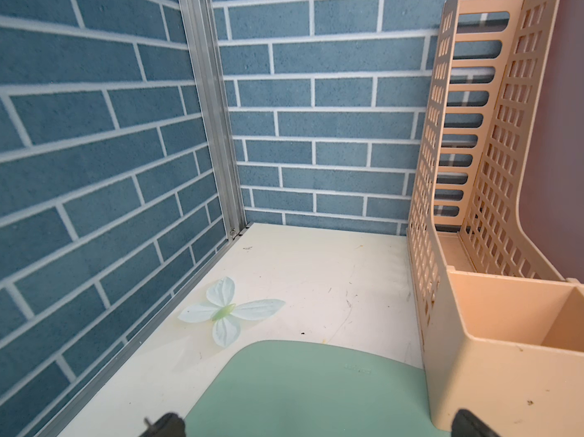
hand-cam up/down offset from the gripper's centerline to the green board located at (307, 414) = down: 118 millimeters
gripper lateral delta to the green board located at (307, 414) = left: 10 millimeters
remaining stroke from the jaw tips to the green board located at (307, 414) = 75 millimeters
